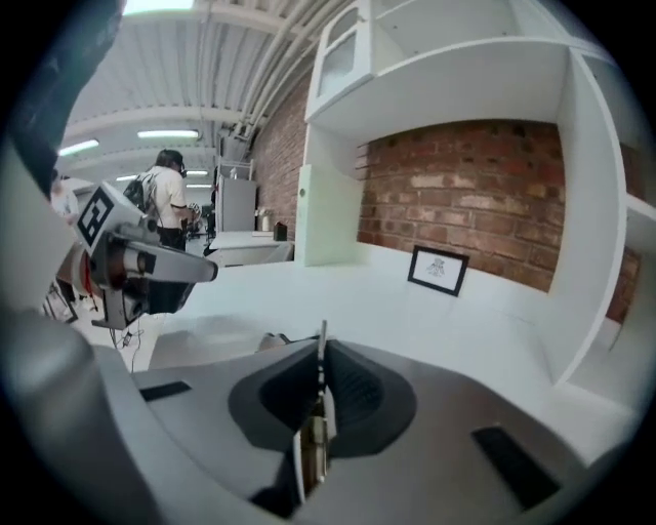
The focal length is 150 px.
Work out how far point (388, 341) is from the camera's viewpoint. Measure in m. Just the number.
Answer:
0.20
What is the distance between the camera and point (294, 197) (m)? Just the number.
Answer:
1.24
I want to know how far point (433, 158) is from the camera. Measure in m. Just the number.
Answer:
0.41
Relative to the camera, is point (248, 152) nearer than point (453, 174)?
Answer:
no
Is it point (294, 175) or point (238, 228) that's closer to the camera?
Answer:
point (294, 175)
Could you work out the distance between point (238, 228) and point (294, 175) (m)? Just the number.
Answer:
1.42
